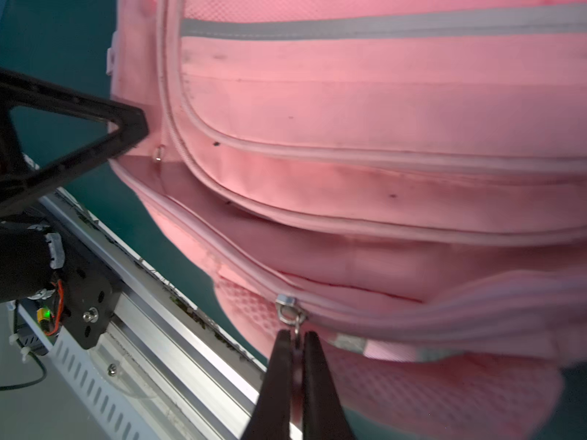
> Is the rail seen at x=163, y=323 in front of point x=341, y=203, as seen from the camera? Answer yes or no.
no
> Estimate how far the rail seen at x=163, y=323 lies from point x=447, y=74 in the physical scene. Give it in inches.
9.9 in
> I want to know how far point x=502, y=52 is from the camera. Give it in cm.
8.9 cm
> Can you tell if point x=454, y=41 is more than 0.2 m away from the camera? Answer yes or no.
no
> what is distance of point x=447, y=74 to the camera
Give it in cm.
9.4 cm
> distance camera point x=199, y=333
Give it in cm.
20.3 cm
